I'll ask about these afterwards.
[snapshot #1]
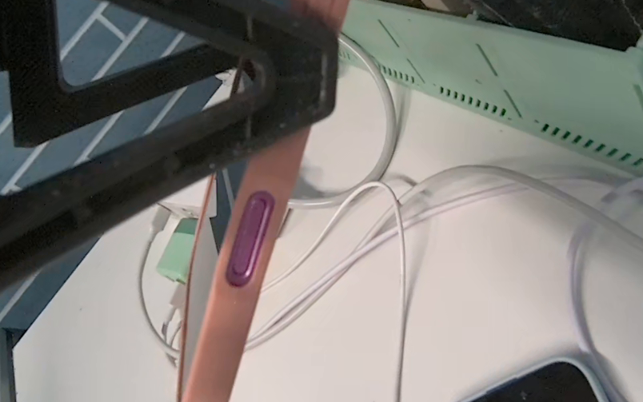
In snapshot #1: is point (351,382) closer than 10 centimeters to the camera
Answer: no
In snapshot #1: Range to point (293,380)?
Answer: Depth: 33.3 centimeters.
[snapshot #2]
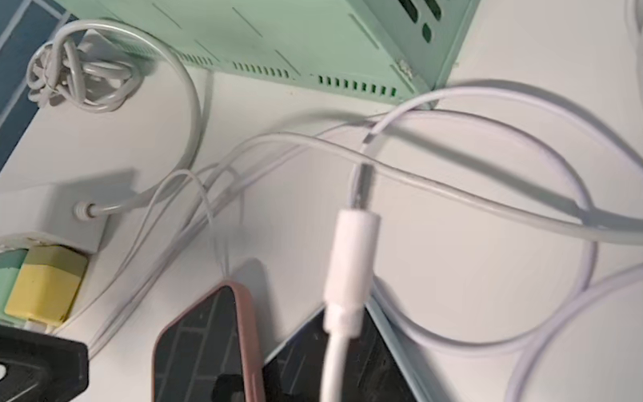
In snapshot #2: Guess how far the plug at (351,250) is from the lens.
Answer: The plug at (351,250) sits about 9.8 centimeters away.
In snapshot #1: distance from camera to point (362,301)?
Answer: Somewhere near 32.8 centimeters.
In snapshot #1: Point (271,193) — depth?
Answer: Maybe 11.9 centimeters.
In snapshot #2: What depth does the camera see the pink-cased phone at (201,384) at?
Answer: Close to 27.2 centimeters.
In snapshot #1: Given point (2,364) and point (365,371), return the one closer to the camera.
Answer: Point (365,371) is closest.
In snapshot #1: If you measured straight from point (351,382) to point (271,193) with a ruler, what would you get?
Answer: Somewhere around 21.3 centimeters.
